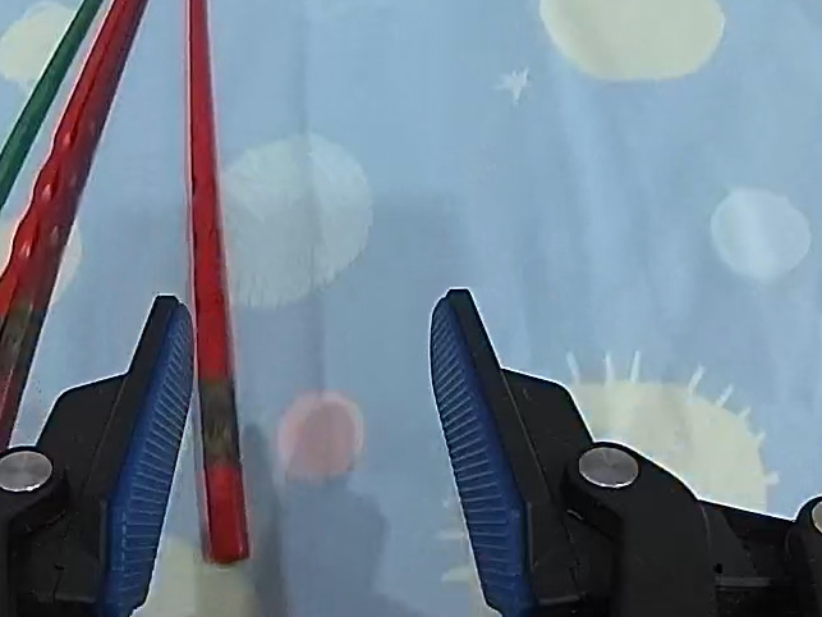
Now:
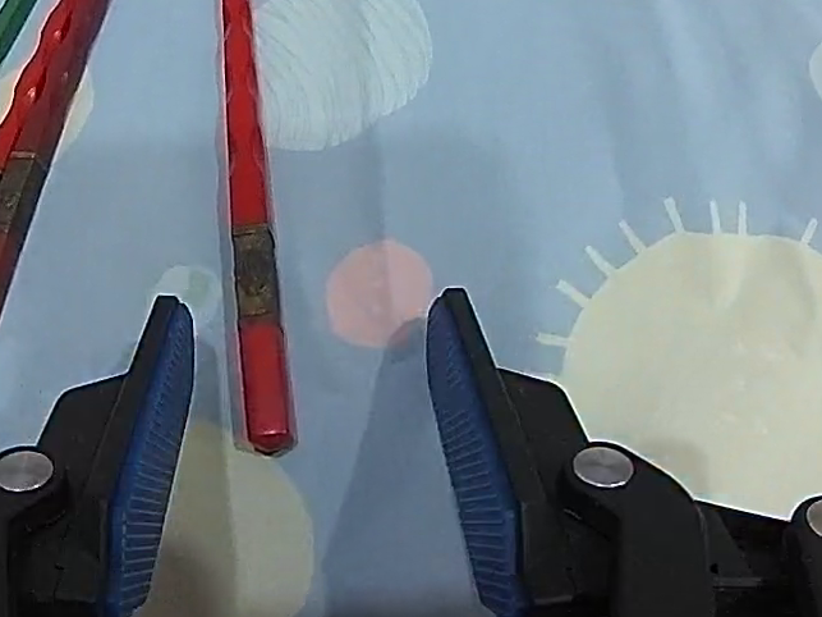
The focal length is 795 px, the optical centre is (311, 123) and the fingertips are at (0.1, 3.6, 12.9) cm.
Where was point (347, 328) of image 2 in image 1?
[295, 465]
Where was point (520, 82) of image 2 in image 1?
[448, 246]
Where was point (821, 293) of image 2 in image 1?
[700, 434]
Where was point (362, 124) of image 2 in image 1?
[309, 285]
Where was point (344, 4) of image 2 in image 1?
[297, 169]
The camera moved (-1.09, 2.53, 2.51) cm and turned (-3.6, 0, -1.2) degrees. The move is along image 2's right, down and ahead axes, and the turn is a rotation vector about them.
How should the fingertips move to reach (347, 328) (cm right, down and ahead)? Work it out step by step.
In image 1: (295, 465)
Lens distortion: too large to triangulate
Depth by eye ≈ 13.0 cm
Right of the camera = (x - centre x) * depth / focal length = (347 - 311) * 13.0 / 795 = 0.6 cm
Down from the camera = (y - centre y) * depth / focal length = (328 - 123) * 13.0 / 795 = 3.4 cm
From the fingertips = (right, down, depth) - fingertips = (0.6, 3.4, 13.0) - (0.1, 3.6, 12.9) = (0.5, -0.2, 0.1) cm
If I closed now, would that point be between the fingertips? yes
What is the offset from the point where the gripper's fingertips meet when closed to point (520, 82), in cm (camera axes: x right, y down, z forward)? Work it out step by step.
In image 1: (448, 246)
Lens distortion: small
With the camera's turn undone = (448, 246) rotated by (3.6, 0, 1.2) degrees = (445, 198)
Disparity in y = 198 - 82 = 116 px
Pixels from centre = 198 - 123 = 75 px
Depth = (focal length * move down - pixels from centre * move ahead) / disparity = (795 * 2.53 - 75 * 2.51) / 116 = (2011.35 - 188.25) / 116 = 1823.1 / 116 = 15.7 cm
Right of the camera = (x - centre x) * depth / focal length = (520 - 311) * 15.7 / 795 = 4.1 cm
Down from the camera = (y - centre y) * depth / focal length = (82 - 123) * 15.7 / 795 = -0.8 cm
From the fingertips = (right, down, depth) - fingertips = (4.1, -0.8, 15.7) - (0.1, 3.6, 12.9) = (4.0, -4.4, 2.8) cm
If I closed now, would that point be between the fingertips? no
